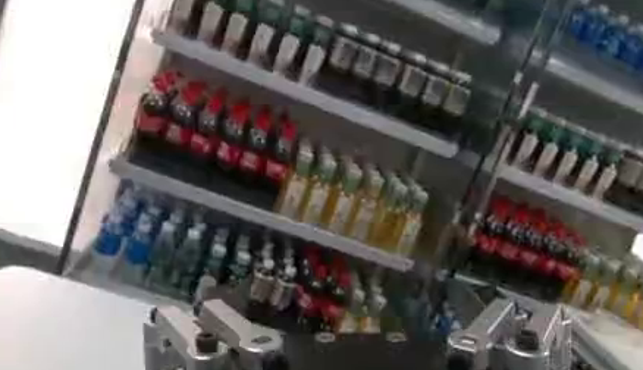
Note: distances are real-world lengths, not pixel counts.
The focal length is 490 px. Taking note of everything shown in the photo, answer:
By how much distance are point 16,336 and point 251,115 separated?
3.236 feet

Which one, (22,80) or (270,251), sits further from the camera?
(22,80)

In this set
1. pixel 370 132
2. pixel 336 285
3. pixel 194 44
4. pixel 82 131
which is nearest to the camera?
pixel 194 44

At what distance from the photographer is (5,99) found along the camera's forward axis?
1780mm

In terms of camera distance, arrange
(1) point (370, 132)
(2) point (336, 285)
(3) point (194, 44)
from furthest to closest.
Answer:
(1) point (370, 132) → (2) point (336, 285) → (3) point (194, 44)

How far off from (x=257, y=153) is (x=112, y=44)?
2.896 feet

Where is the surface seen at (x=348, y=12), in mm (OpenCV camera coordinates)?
(85, -541, 1503)

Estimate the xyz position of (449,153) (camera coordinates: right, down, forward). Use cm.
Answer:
(37.1, -9.2, 139.9)

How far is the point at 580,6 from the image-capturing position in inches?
55.40

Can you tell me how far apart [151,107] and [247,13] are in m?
0.353

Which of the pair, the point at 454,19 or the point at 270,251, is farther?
the point at 270,251

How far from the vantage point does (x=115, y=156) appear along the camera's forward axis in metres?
1.273

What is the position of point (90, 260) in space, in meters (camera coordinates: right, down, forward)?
(-0.631, 0.205, 1.323)

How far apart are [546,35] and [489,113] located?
0.799ft

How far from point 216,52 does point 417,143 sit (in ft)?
1.992

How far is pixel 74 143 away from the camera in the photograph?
1.852 m

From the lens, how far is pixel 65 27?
1.754m

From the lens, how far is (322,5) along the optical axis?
1473mm

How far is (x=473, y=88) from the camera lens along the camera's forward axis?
4.592ft

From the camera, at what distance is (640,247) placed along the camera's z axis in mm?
1867

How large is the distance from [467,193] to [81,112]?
1440 millimetres

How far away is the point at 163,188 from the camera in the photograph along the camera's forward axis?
129.0cm
